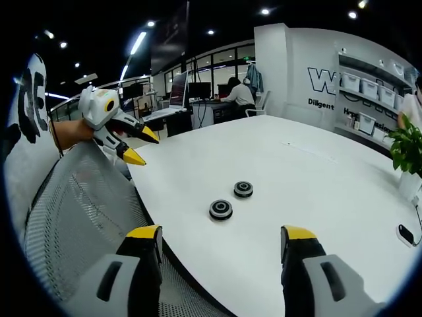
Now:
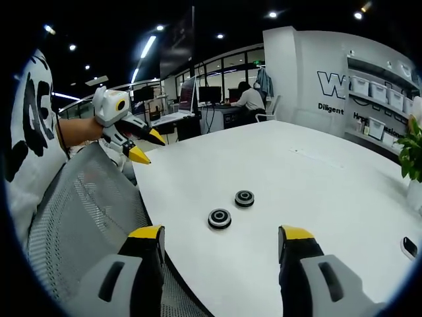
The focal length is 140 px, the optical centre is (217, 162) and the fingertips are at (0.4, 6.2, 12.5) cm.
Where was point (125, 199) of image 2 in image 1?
[120, 198]
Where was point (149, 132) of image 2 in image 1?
[141, 130]
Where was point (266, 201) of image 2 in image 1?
[263, 192]
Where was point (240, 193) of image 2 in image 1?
[239, 184]
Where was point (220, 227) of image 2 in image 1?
[222, 217]
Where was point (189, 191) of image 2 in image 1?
[186, 185]
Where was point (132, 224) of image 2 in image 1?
[129, 221]
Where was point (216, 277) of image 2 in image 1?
[222, 268]
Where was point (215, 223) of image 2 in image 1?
[216, 214]
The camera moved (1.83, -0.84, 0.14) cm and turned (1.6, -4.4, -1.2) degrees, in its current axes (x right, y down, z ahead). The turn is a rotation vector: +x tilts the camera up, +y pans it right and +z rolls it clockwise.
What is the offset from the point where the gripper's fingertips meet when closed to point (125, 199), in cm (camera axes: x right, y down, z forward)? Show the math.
Same point in image 1: (120, 198)
Lens distortion: too large to triangulate
Estimated depth ≈ 26.7 cm
Right of the camera ≈ -21.4 cm
Down from the camera ≈ 8.8 cm
From the fingertips = (right, down, depth) − fingertips = (-21.4, 8.8, 26.7) − (0.4, 6.2, 12.5) = (-21.8, 2.6, 14.2) cm
Between the fingers? no
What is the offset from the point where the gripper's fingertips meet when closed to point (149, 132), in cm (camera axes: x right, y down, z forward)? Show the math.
Same point in image 1: (141, 130)
Lens distortion: too large to triangulate
Estimated depth ≈ 28.8 cm
Right of the camera ≈ -15.5 cm
Down from the camera ≈ -6.8 cm
From the fingertips = (right, down, depth) − fingertips = (-15.5, -6.8, 28.8) − (0.4, 6.2, 12.5) = (-15.9, -13.0, 16.3) cm
Between the fingers? no
